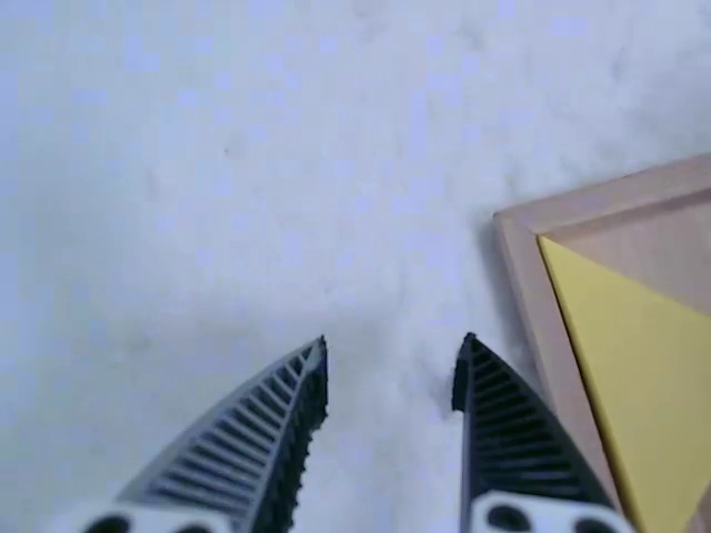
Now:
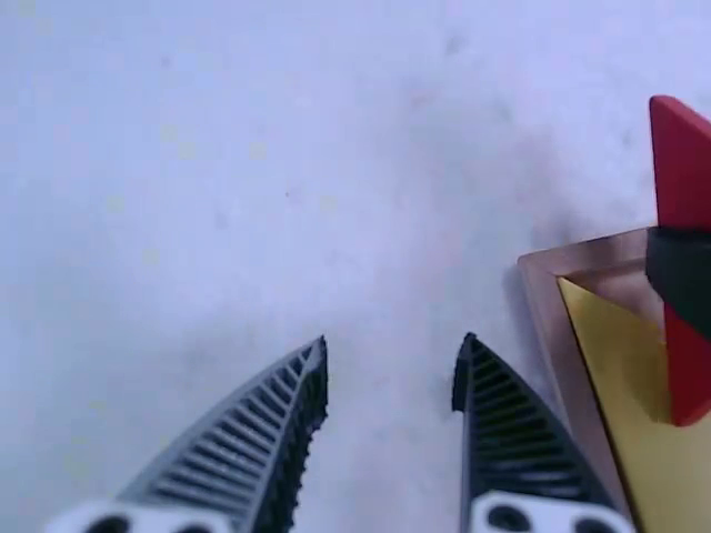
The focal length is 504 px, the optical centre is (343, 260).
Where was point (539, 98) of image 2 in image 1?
[513, 21]
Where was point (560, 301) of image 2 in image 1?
[541, 264]
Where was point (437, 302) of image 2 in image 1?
[403, 272]
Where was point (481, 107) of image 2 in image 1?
[446, 36]
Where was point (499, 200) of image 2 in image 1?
[469, 149]
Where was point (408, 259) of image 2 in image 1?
[368, 224]
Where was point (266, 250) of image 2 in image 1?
[205, 223]
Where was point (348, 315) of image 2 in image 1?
[304, 292]
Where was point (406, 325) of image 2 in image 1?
[369, 300]
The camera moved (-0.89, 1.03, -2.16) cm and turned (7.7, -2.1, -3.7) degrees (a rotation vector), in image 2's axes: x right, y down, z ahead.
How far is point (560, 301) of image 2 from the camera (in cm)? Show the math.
In image 1: (541, 264)
Lens distortion: small
With the camera's turn undone = (541, 264) rotated by (-7.7, 2.1, 3.7) degrees = (562, 347)
Disparity in y = 347 − 301 = 46 px
Pixels from centre = 347 − 260 = 87 px
Depth = (focal length × move down − pixels from centre × move ahead) ÷ disparity = (504 × 1.03 − 87 × (-2.16)) ÷ 46 = (519.12 − (-187.92)) ÷ 46 = 707.04 ÷ 46 = 15.4 cm
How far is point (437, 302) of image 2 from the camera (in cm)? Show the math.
In image 1: (403, 272)
Lens distortion: small
With the camera's turn undone = (403, 272) rotated by (-7.7, 2.1, 3.7) degrees = (420, 345)
Disparity in y = 345 − 302 = 43 px
Pixels from centre = 345 − 260 = 85 px
Depth = (focal length × move down − pixels from centre × move ahead) ÷ disparity = (504 × 1.03 − 85 × (-2.16)) ÷ 43 = (519.12 − (-183.6)) ÷ 43 = 702.72 ÷ 43 = 16.3 cm
